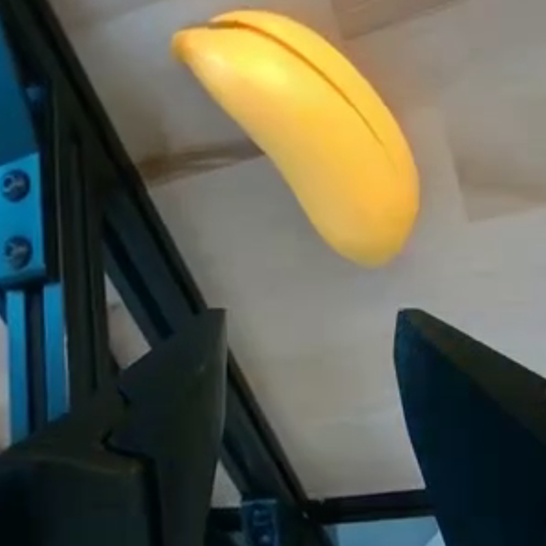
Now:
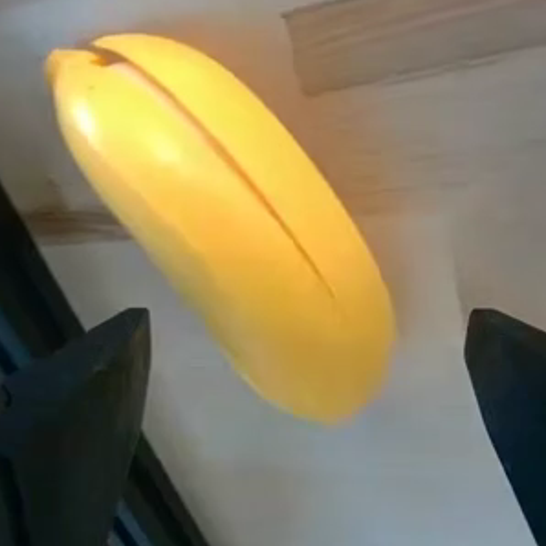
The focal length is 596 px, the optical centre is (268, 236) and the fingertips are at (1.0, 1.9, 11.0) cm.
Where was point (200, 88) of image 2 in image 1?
[294, 34]
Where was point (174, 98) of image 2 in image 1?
[281, 41]
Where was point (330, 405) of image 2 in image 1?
[381, 250]
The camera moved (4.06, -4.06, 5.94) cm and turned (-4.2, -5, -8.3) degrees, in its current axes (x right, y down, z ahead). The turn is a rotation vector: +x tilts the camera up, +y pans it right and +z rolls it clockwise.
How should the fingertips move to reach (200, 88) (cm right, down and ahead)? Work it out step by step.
Same point in image 1: (294, 34)
Lens distortion: small
With the camera's turn undone = (294, 34) rotated by (4.2, 5, 8.3) degrees = (381, -8)
Disparity in x = 381 − 200 = 181 px
Pixels from centre = 381 − 268 = 113 px
Depth = (focal length × move right − pixels from centre × move ahead) ÷ disparity = (596 × 4.06 − 113 × 5.94) ÷ 181 = (2419.76 − 671.22) ÷ 181 = 1748.54 ÷ 181 = 9.7 cm
Right of the camera = (x − centre x) × depth ÷ focal length = (200 − 268) × 9.7 ÷ 596 = -1.1 cm
Down from the camera = (y − centre y) × depth ÷ focal length = (88 − 236) × 9.7 ÷ 596 = -2.4 cm
From the fingertips = (right, down, depth) − fingertips = (-1.1, -2.4, 9.7) − (1.0, 1.9, 11.0) = (-2.1, -4.3, -1.3) cm
Between the fingers? no
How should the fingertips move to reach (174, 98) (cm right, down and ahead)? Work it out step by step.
Same point in image 1: (281, 41)
Lens distortion: small
With the camera's turn undone = (281, 41) rotated by (4.2, 5, 8.3) degrees = (367, -2)
Disparity in x = 367 − 174 = 193 px
Pixels from centre = 367 − 268 = 99 px
Depth = (focal length × move right − pixels from centre × move ahead) ÷ disparity = (596 × 4.06 − 99 × 5.94) ÷ 193 = (2419.76 − 588.06) ÷ 193 = 1831.7 ÷ 193 = 9.5 cm
Right of the camera = (x − centre x) × depth ÷ focal length = (174 − 268) × 9.5 ÷ 596 = -1.5 cm
Down from the camera = (y − centre y) × depth ÷ focal length = (98 − 236) × 9.5 ÷ 596 = -2.2 cm
From the fingertips = (right, down, depth) − fingertips = (-1.5, -2.2, 9.5) − (1.0, 1.9, 11.0) = (-2.5, -4.1, -1.5) cm
Between the fingers? no
